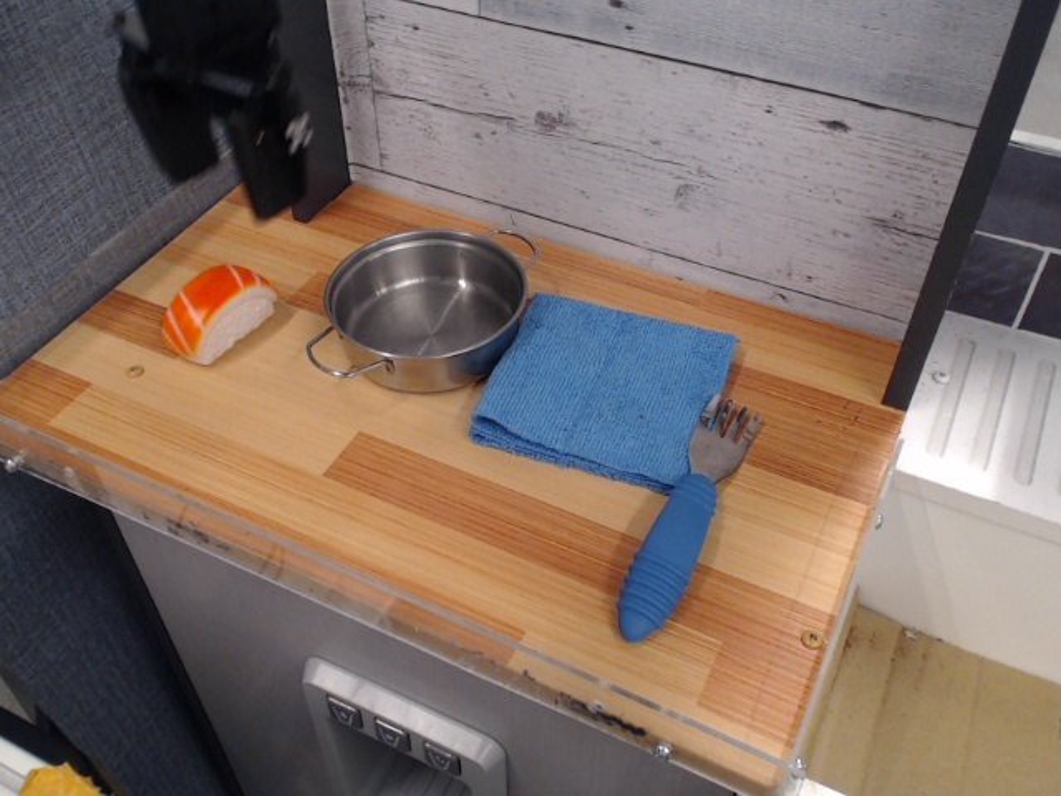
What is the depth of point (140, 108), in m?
0.42
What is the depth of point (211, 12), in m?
0.38
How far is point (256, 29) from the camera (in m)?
0.40
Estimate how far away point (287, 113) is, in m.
0.38
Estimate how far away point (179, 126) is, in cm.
43.4
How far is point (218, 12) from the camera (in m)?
0.38
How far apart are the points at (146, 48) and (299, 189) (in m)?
0.08
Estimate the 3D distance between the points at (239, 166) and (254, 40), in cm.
4.9
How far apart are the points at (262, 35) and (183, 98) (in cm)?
4.5
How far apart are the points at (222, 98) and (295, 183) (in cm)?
4.4
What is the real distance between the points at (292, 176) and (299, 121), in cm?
3.8
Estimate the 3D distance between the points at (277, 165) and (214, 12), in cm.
6.1
